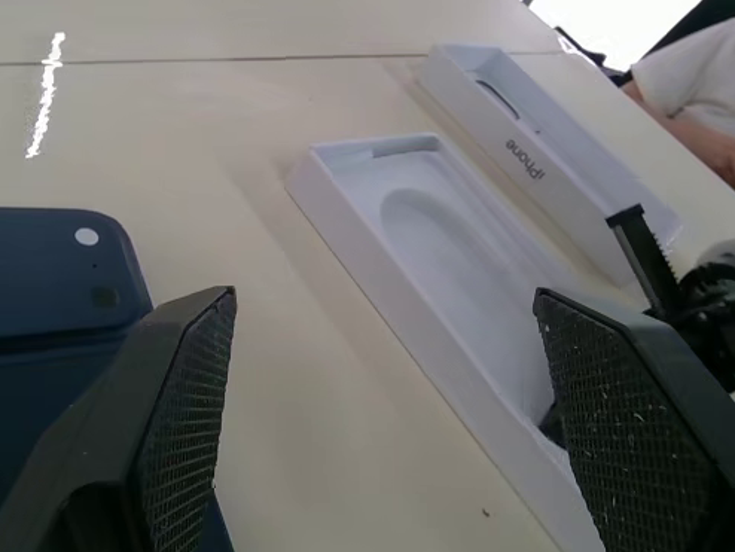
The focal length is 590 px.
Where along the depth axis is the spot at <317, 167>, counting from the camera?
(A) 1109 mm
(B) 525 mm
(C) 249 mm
C
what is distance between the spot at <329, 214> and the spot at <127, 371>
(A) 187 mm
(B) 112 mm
A
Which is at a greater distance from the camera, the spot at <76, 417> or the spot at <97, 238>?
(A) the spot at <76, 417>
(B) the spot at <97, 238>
B
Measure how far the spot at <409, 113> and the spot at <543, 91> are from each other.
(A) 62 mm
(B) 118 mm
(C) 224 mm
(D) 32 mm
B
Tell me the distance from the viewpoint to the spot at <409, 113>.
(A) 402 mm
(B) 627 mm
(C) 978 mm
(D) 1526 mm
A
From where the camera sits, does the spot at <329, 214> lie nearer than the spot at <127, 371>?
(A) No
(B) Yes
A
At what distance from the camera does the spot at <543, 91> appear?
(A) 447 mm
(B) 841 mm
A
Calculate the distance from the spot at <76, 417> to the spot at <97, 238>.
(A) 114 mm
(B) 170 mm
A
